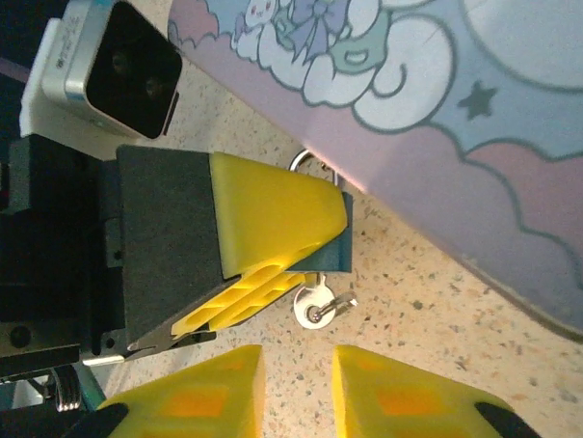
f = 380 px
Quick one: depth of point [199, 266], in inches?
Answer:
Roughly 3.8 in.
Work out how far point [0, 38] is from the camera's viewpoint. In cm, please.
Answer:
Roughly 53.4 cm.
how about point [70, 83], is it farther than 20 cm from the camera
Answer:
No.
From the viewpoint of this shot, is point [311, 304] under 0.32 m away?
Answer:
Yes.
